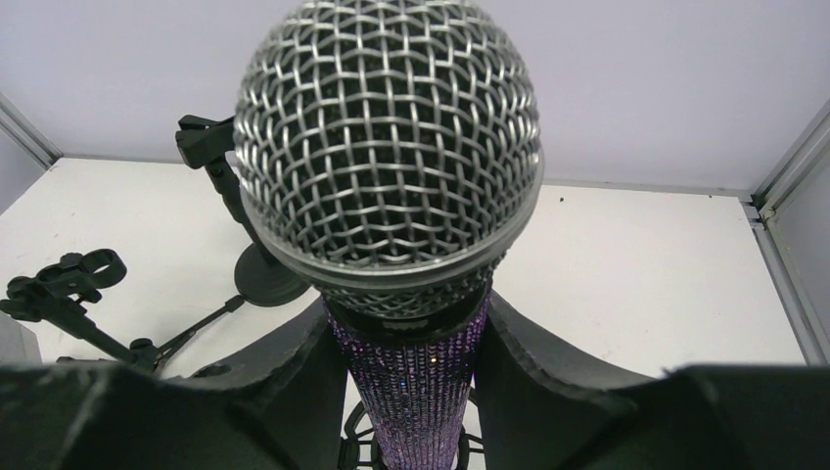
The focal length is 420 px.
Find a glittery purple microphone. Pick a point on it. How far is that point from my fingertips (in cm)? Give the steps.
Where the fingertips would meet: at (407, 287), depth ≈ 14.9 cm
Glittery purple microphone: at (388, 126), depth ≈ 6.3 cm
Ahead = object depth − fingertip depth = 6.3 − 14.9 = -8.6 cm
Right of the fingertips ≈ -0.2 cm
Down from the fingertips ≈ -3.4 cm
Total distance = √(ahead² + right² + down²) = √((-8.6)² + (-0.2)² + (-3.4)²) = 9.2 cm
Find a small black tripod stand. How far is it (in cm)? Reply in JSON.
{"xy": [269, 286], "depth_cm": 52.0}
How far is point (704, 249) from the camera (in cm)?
51.1
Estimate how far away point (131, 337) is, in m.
0.51
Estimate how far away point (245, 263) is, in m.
0.55
